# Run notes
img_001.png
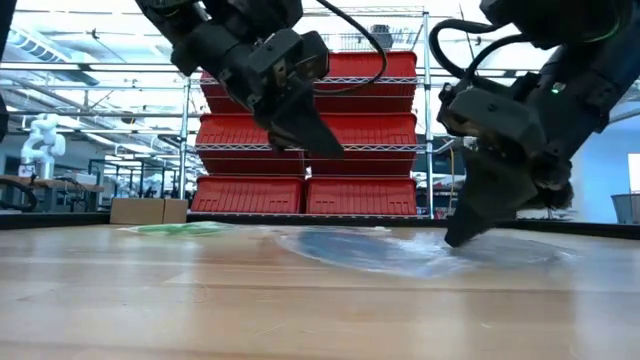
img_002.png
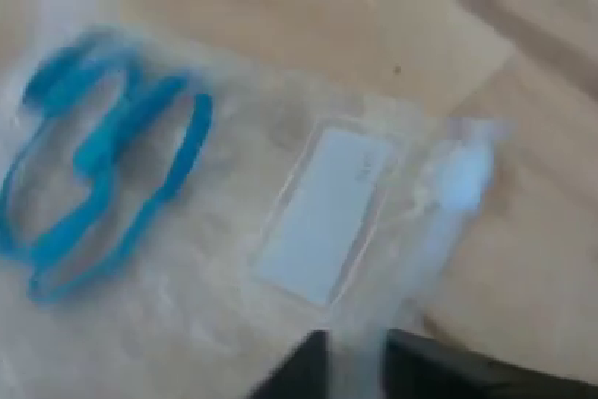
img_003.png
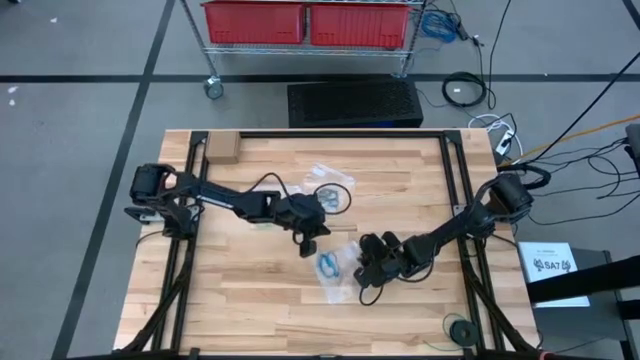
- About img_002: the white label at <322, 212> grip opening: 20 mm
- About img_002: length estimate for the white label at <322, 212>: 47 mm
